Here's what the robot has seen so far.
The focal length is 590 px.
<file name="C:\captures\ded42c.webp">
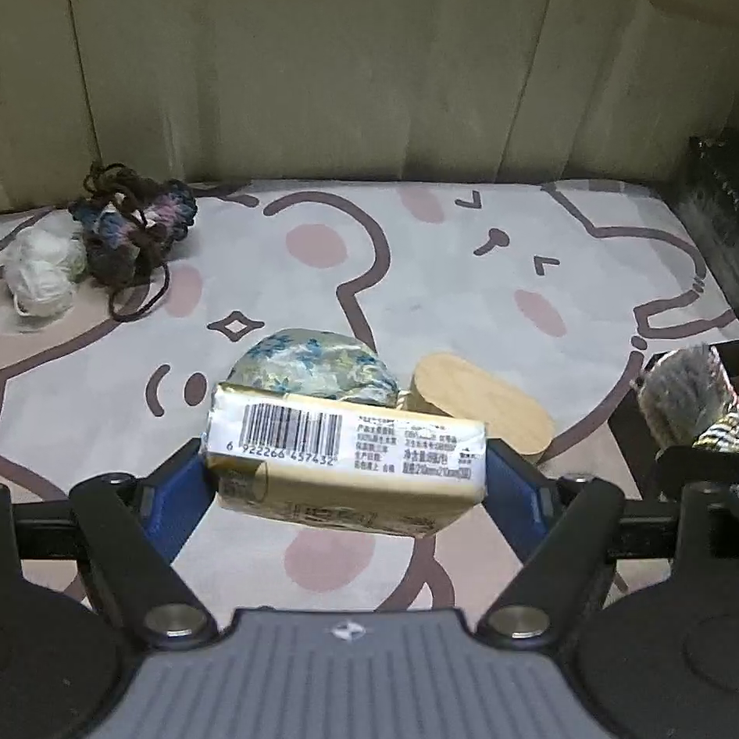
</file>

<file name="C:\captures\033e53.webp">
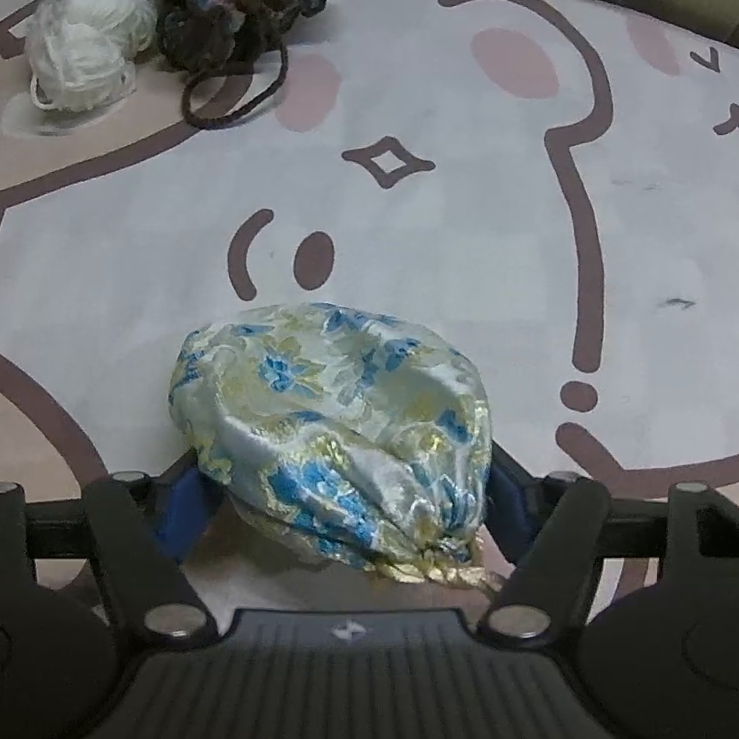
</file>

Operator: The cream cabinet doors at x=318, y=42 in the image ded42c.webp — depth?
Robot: approx. 39.2 cm
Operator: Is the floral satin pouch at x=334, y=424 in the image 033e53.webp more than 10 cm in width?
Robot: no
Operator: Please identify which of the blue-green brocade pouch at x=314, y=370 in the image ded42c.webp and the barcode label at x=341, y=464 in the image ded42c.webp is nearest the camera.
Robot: the barcode label
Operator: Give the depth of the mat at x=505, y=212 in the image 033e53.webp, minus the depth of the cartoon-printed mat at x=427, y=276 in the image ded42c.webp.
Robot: -20.1 cm
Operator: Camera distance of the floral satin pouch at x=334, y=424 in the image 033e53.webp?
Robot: approx. 12.6 cm
